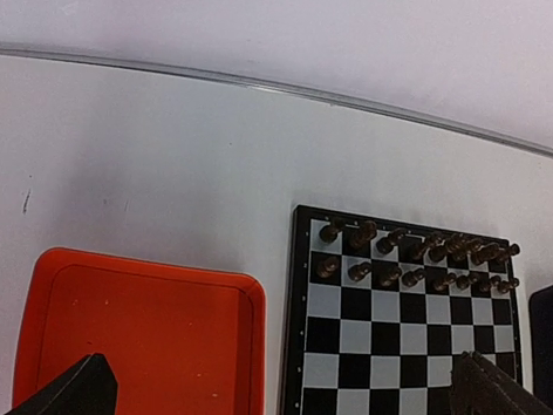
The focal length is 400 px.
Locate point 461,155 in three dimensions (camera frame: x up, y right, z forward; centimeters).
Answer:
(6.9, 25.4, 50.7)

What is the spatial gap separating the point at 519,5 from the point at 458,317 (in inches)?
14.11

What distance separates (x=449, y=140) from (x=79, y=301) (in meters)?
0.490

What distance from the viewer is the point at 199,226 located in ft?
1.241

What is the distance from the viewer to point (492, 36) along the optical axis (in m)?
0.407

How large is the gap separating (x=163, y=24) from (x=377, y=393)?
0.448m

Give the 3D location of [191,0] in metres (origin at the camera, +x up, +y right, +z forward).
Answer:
(0.221, -0.093, 0.384)

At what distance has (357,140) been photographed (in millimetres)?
471

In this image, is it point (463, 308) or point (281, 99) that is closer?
point (463, 308)

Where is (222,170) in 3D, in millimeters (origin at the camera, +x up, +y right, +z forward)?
(38, -56, 409)

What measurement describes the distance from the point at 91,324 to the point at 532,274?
0.521 metres

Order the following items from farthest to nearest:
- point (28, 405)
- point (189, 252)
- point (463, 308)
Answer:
point (463, 308)
point (189, 252)
point (28, 405)

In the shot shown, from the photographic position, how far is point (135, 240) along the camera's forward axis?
357mm

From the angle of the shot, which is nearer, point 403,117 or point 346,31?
point 346,31

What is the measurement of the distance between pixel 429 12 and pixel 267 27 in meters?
0.185

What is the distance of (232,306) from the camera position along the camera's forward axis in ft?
1.150

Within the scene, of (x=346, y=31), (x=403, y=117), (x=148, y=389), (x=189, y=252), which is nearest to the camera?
(x=148, y=389)

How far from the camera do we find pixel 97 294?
1.066 ft

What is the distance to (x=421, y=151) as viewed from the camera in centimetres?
48.9

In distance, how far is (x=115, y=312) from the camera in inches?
12.74

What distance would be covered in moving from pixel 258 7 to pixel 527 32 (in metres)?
0.332

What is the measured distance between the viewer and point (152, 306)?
33.4 cm

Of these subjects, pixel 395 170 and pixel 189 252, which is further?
pixel 395 170
